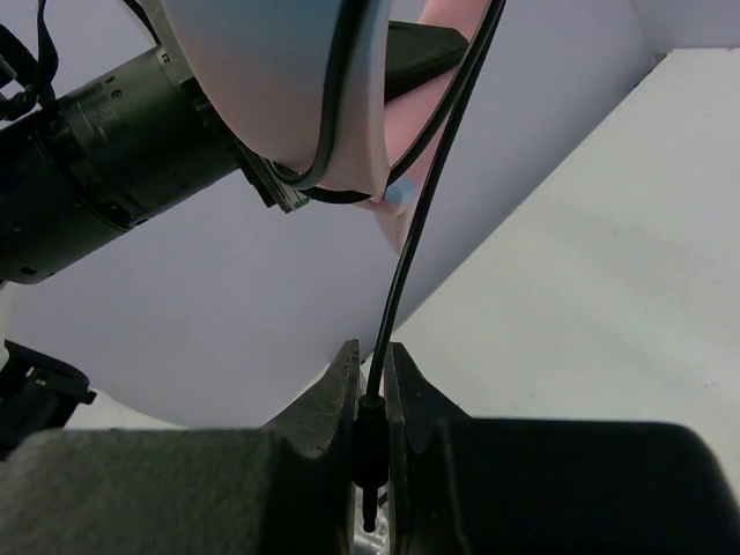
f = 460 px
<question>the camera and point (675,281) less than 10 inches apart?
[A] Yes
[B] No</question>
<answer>B</answer>
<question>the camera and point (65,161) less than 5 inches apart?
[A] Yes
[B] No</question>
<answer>B</answer>
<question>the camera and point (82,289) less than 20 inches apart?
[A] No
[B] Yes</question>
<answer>A</answer>
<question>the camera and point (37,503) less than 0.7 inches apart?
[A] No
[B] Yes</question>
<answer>A</answer>
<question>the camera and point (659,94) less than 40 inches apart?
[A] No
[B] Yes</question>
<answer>B</answer>
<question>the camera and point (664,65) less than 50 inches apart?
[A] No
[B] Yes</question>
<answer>B</answer>
